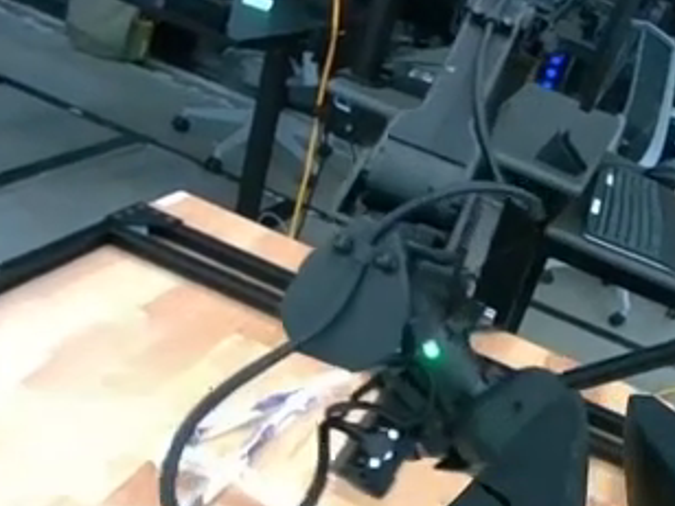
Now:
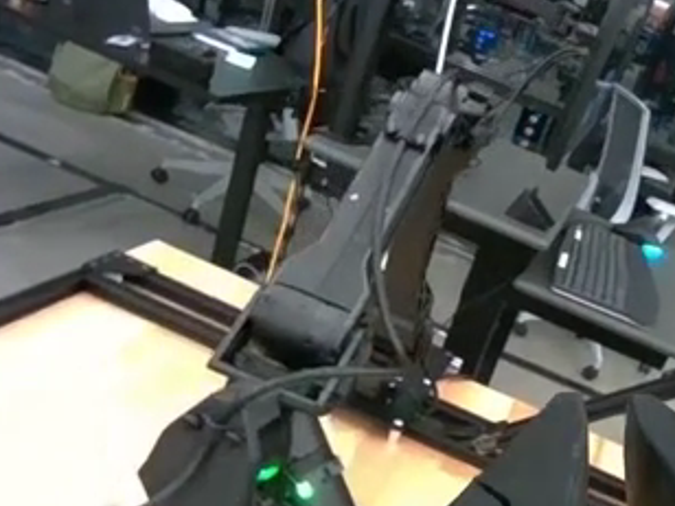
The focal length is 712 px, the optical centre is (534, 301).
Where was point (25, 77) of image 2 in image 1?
[42, 24]
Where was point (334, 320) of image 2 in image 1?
moved
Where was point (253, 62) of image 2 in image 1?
[270, 4]
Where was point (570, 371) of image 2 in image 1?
[597, 318]
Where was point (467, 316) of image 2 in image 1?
[496, 265]
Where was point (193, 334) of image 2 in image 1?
[222, 287]
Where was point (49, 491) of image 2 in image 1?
[84, 450]
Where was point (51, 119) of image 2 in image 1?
[70, 67]
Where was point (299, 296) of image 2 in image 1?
moved
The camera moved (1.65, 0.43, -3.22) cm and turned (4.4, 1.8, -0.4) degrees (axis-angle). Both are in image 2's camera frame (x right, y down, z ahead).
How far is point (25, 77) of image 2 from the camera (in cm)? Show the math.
Same point in image 1: (42, 24)
Lens distortion: too large to triangulate
Depth by eye ≈ 370.4 cm
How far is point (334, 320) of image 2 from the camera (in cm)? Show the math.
Same point in image 1: it moved, so can't triangulate
Depth by eye ≈ 46.1 cm
